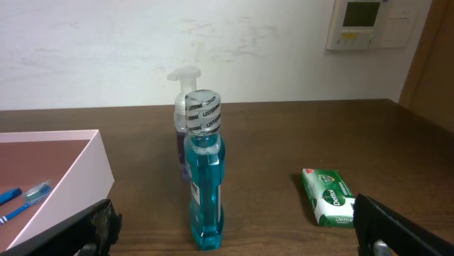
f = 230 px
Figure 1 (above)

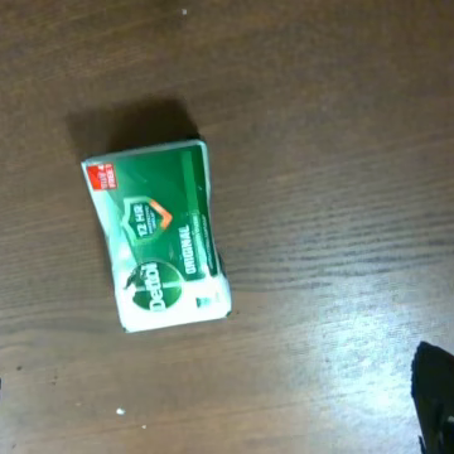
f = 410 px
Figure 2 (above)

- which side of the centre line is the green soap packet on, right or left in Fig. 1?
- Right
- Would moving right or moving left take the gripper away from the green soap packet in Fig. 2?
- Right
